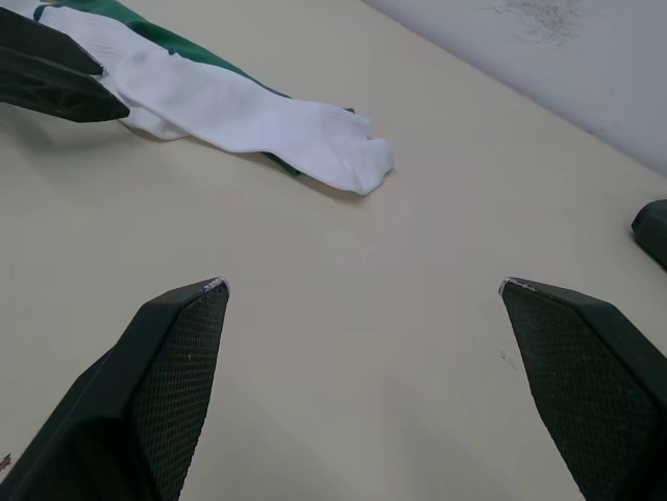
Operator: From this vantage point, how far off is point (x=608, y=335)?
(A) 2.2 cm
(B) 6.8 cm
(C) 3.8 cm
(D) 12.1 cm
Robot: (B) 6.8 cm
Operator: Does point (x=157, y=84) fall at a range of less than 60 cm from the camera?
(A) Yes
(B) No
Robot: (A) Yes
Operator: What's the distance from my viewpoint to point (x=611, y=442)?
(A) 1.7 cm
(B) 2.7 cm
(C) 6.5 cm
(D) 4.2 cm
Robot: (C) 6.5 cm
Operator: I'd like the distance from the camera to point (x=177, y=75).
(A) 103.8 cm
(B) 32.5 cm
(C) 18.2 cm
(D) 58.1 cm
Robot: (B) 32.5 cm
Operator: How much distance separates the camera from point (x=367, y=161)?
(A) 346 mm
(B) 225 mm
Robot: (A) 346 mm
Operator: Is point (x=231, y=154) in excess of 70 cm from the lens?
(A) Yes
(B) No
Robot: (B) No
